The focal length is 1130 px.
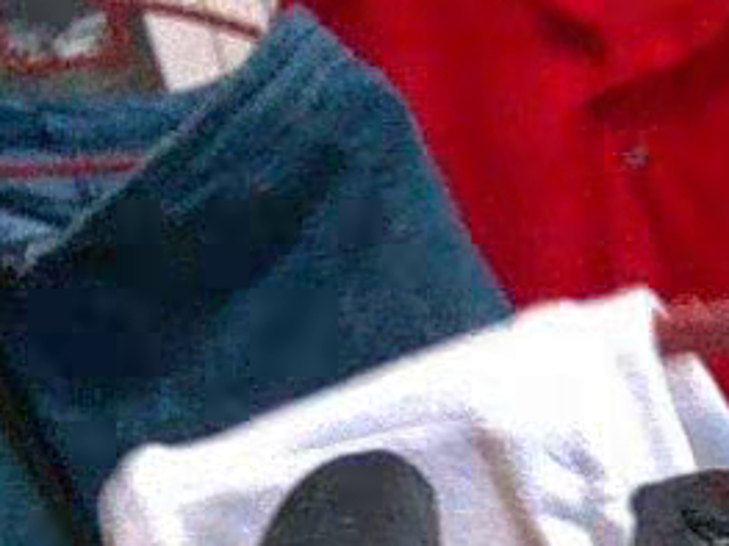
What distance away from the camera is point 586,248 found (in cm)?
74.5

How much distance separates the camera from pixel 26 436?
0.630 meters

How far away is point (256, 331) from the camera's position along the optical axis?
610 millimetres

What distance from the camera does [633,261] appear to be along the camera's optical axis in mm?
748

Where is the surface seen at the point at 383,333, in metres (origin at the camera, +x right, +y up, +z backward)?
(0.010, -0.033, -0.576)

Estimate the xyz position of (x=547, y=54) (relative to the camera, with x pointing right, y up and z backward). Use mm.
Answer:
(110, 128, -688)

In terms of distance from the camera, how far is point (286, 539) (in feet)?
0.269

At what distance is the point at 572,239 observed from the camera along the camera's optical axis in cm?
74.3

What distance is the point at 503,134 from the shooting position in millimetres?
719

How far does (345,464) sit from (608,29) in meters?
0.618

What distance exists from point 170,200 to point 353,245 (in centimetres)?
9.0

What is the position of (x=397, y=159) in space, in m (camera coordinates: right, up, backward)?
(0.016, 0.051, -0.540)

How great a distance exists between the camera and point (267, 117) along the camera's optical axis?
0.521 meters

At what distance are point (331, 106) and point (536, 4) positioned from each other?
0.206m

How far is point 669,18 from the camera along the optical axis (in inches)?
26.10
